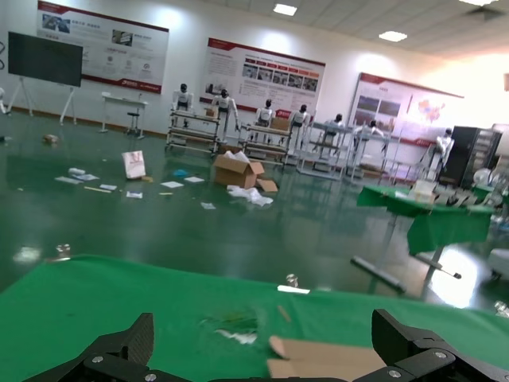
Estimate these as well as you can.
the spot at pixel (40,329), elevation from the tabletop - 0 millimetres.
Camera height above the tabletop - 396 millimetres.
